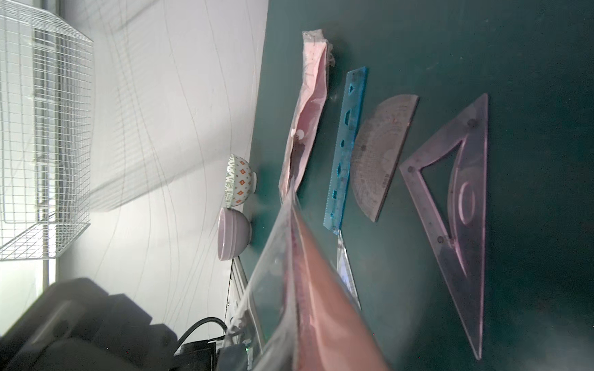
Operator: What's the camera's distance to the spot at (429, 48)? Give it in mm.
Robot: Roughly 160 millimeters.
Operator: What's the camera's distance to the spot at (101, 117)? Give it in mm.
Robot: Roughly 513 millimeters.
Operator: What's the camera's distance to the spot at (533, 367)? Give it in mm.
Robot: Roughly 97 millimeters.
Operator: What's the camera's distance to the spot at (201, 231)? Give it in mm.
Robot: Roughly 653 millimeters.
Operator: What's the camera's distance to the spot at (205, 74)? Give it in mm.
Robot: Roughly 565 millimeters.
